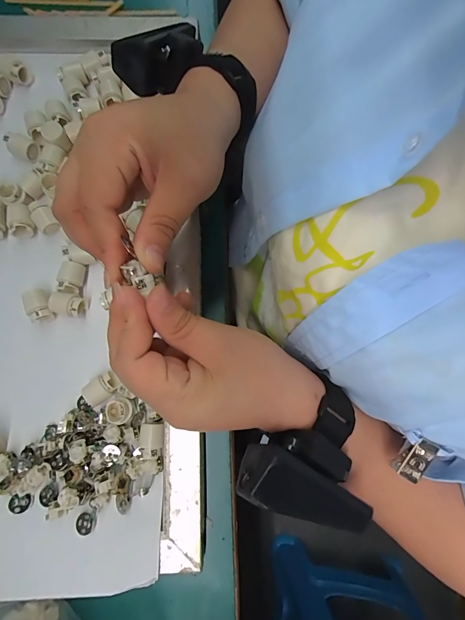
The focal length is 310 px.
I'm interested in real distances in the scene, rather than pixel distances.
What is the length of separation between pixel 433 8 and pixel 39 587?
406mm

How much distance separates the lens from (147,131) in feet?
0.51

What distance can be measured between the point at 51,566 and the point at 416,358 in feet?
0.94

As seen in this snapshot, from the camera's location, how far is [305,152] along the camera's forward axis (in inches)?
7.00

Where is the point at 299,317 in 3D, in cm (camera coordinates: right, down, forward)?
(4.1, 0.5, 19.2)

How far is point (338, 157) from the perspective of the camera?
0.538 feet

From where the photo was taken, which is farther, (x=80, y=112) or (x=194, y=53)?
(x=80, y=112)

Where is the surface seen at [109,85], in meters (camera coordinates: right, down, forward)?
(-0.124, -0.224, 0.312)

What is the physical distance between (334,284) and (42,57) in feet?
1.31

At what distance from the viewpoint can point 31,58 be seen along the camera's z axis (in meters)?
0.33

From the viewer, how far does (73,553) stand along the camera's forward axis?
23.2 cm

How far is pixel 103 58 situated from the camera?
316 mm

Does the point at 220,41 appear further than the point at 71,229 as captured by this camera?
Yes

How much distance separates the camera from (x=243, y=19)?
25.9cm

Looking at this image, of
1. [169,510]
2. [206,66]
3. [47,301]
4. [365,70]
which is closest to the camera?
[365,70]

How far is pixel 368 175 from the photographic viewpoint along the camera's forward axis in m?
0.15

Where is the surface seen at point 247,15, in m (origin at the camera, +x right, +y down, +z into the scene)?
(0.012, -0.244, 0.258)

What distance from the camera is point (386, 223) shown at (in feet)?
0.52

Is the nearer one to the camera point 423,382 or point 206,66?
point 423,382

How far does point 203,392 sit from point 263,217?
0.12 meters

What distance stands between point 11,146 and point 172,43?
0.20 m

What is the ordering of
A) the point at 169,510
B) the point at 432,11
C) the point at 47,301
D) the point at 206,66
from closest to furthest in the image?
the point at 432,11, the point at 206,66, the point at 169,510, the point at 47,301

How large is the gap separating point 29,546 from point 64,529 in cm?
2.7
